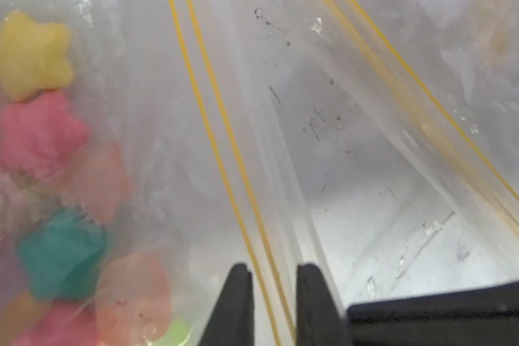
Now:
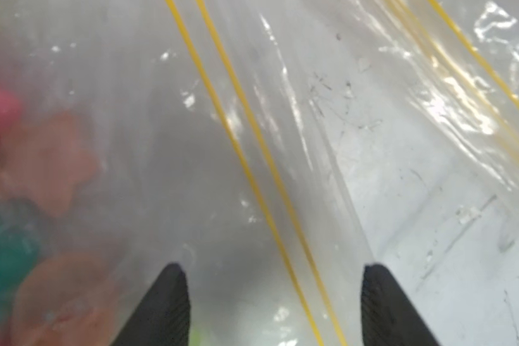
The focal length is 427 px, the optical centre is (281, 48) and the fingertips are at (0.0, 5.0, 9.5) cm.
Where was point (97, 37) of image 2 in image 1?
[142, 87]
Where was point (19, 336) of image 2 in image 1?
[97, 313]
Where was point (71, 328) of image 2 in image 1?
[125, 312]
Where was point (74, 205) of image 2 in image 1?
[116, 212]
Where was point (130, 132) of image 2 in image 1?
[160, 158]
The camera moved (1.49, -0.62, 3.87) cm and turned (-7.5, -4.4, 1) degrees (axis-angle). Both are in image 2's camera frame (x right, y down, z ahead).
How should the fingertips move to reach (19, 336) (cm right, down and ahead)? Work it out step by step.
Match in image 1: (97, 313)
Lens distortion: small
Without the rotation = (97, 313) rotated by (7.5, 4.4, -1) degrees = (149, 238)
Disparity in x = 149 − 19 = 130 px
Pixels from centre = 149 − 281 = -132 px
Depth = (focal length × move right − pixels from centre × move ahead) ÷ disparity = (427 × 1.49 − (-132) × 3.87) ÷ 130 = (636.23 − (-510.84)) ÷ 130 = 1147.07 ÷ 130 = 8.8 cm
Right of the camera ≈ -5.4 cm
Down from the camera ≈ 5.6 cm
Offset = (right, down, depth) − fingertips = (-5.4, 5.6, 8.8) − (0.0, 5.0, 9.5) = (-5.4, 0.6, -0.7) cm
Between the fingers? no
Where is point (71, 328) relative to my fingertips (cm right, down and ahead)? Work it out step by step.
Match in image 1: (125, 312)
Lens distortion: small
Without the rotation = (125, 312) rotated by (7.5, 4.4, -1) degrees = (174, 237)
Disparity in x = 174 − 71 = 103 px
Pixels from centre = 174 − 281 = -107 px
Depth = (focal length × move right − pixels from centre × move ahead) ÷ disparity = (427 × 1.49 − (-107) × 3.87) ÷ 103 = (636.23 − (-414.09)) ÷ 103 = 1050.32 ÷ 103 = 10.2 cm
Right of the camera ≈ -5.0 cm
Down from the camera ≈ 6.3 cm
Offset = (right, down, depth) − fingertips = (-5.0, 6.3, 10.2) − (0.0, 5.0, 9.5) = (-5.0, 1.3, 0.7) cm
Between the fingers? no
